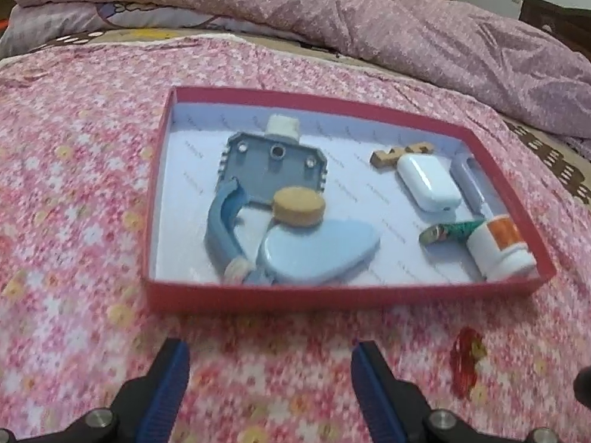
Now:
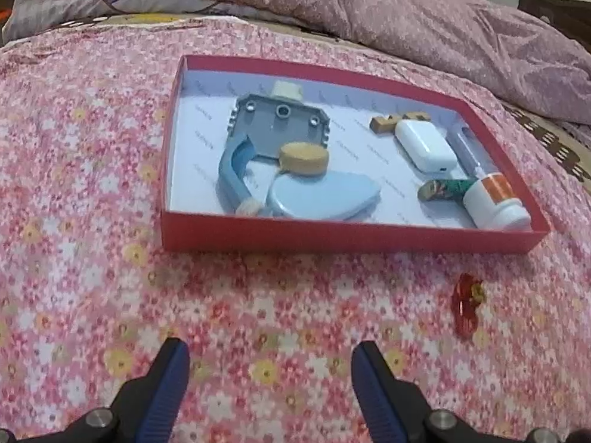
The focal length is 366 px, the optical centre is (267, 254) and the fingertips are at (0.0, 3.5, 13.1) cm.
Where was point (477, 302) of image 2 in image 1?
[477, 358]
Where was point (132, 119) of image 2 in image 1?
[118, 159]
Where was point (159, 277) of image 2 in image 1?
[145, 342]
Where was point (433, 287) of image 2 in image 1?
[432, 342]
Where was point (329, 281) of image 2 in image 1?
[322, 343]
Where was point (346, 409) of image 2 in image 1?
out of view
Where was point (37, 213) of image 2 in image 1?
[21, 265]
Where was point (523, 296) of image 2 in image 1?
[525, 342]
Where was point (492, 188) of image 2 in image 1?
[498, 232]
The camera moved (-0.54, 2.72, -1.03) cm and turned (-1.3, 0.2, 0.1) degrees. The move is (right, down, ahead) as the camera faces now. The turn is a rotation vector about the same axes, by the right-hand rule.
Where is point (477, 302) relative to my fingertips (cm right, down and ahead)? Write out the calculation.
In image 1: (477, 358)
Lens distortion: too large to triangulate
Estimated depth ≈ 19.4 cm
Right of the camera ≈ 12.7 cm
Down from the camera ≈ 2.9 cm
From the fingertips = (right, down, depth) - fingertips = (12.7, 2.9, 19.4) - (0.0, 3.5, 13.1) = (12.7, -0.6, 6.3) cm
Is that point where the fingertips would close? no
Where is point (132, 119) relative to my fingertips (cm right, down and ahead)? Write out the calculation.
In image 1: (118, 159)
Lens distortion: too large to triangulate
Estimated depth ≈ 23.8 cm
Right of the camera ≈ -9.7 cm
Down from the camera ≈ -9.7 cm
From the fingertips = (right, down, depth) - fingertips = (-9.7, -9.7, 23.8) - (0.0, 3.5, 13.1) = (-9.7, -13.2, 10.7) cm
Is that point where the fingertips would close? no
